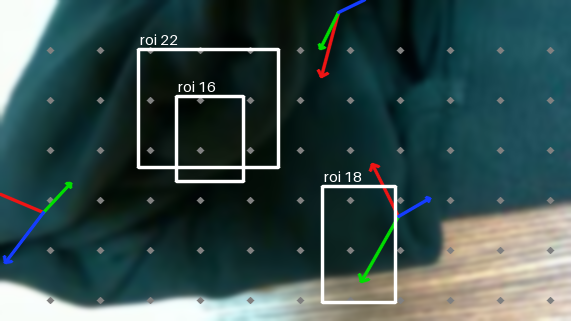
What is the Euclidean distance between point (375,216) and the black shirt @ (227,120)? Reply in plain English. Around 58 millimeters, point to point.
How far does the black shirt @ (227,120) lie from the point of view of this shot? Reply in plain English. 149 millimeters or so.
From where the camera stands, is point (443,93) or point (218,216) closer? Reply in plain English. It looks like point (443,93) is nearer.
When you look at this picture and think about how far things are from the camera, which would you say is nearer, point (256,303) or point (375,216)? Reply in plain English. It's point (375,216).
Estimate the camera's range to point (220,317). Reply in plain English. Around 180 millimeters.
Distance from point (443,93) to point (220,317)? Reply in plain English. The distance is about 120 millimeters.
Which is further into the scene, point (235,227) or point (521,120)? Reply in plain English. Point (235,227) is the more distant one.
